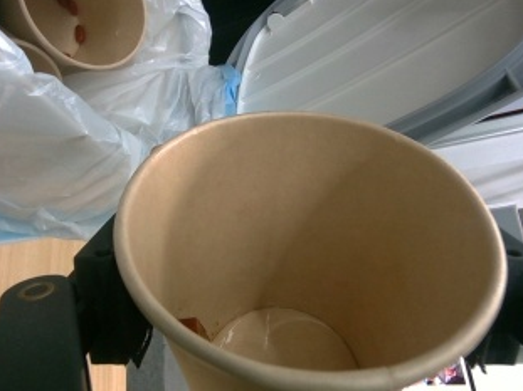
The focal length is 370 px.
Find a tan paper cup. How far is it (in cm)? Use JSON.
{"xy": [310, 259], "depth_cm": 13.9}
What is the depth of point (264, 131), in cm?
10.1
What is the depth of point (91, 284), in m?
0.070
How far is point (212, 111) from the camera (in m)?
0.208
